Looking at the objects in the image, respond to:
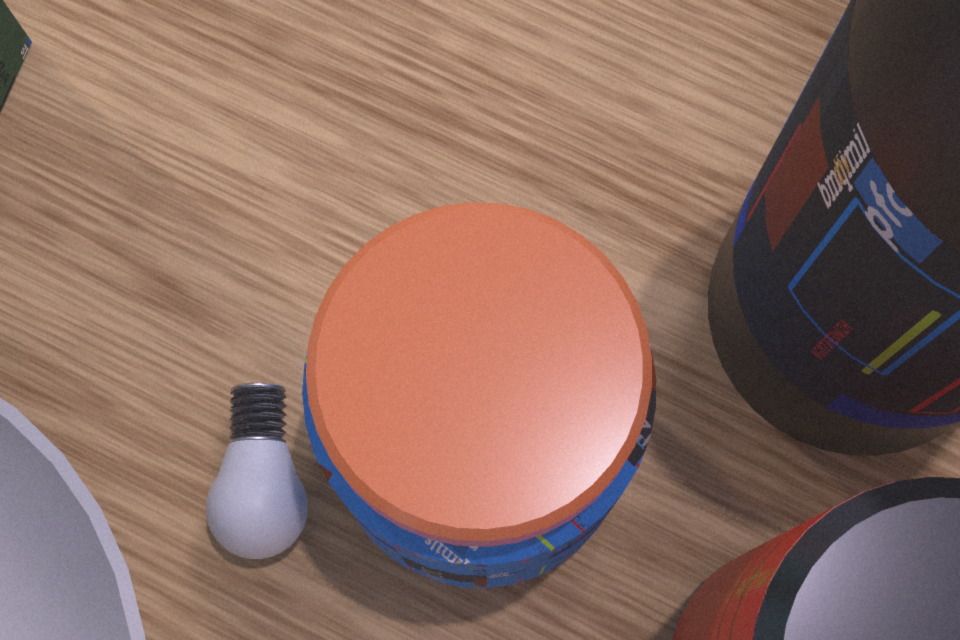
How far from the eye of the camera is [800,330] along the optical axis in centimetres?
30.2

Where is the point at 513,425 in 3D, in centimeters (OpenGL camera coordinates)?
(0.6, -2.0, -27.3)

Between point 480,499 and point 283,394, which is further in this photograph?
point 283,394

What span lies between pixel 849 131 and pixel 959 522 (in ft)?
0.219

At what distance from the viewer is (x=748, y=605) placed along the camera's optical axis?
256 millimetres

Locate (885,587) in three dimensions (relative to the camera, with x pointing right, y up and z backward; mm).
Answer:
(66, -43, -239)

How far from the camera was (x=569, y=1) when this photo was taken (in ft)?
1.304

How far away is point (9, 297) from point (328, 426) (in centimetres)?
14.2

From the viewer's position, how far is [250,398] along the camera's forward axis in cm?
35.4

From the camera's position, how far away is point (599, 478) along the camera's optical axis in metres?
0.271

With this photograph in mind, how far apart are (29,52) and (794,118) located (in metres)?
0.217

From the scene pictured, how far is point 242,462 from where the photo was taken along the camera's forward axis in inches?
13.64

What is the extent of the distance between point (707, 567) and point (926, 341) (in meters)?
0.116

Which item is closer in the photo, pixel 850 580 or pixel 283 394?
pixel 850 580

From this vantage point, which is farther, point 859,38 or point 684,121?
point 684,121

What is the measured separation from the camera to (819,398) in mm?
327

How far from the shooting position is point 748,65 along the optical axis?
0.393 metres
